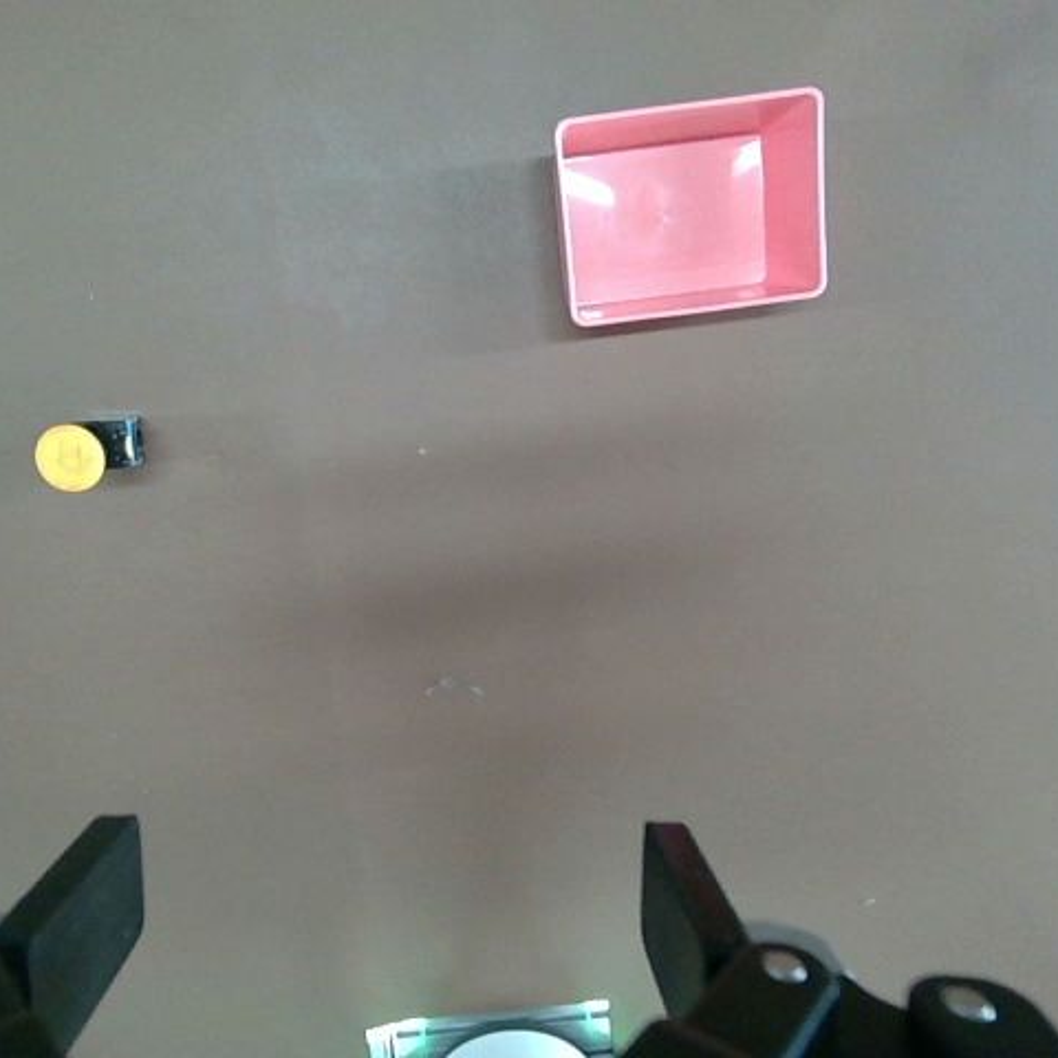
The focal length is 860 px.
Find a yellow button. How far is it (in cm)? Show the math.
Position in the image: (67, 450)
Edges: (36, 458), (104, 458)
Span in the image = 104 - 36 = 68 px
Real span ≈ 3.9 cm
Distance from the camera = focal length * real span / span in the image = 860 * 3.9 / 68 = 49.3 cm
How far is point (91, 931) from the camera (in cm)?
12.7
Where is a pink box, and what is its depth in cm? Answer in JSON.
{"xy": [688, 199], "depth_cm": 52.5}
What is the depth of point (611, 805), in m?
0.638
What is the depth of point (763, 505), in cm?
57.9
